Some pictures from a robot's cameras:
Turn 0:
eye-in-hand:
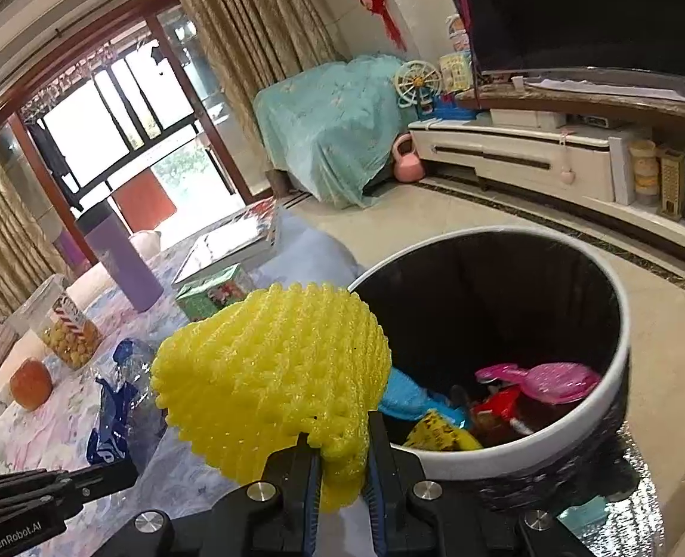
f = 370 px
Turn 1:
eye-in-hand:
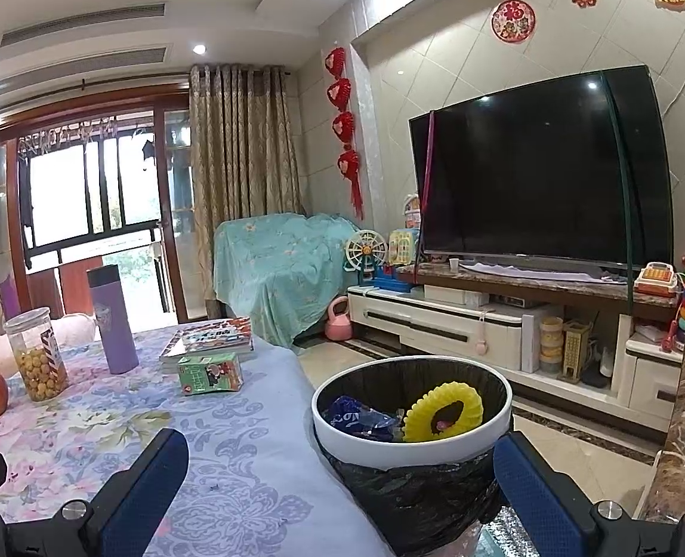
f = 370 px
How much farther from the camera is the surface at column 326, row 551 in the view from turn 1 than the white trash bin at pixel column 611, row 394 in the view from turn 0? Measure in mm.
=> 59
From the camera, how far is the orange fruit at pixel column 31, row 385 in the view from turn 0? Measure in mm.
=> 407
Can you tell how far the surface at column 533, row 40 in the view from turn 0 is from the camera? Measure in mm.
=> 925
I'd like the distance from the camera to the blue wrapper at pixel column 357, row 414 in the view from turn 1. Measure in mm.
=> 315
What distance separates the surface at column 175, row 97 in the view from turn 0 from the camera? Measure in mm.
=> 2960
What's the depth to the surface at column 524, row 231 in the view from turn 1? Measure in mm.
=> 1239
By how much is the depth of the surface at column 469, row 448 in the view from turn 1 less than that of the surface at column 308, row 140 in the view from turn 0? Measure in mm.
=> 1471
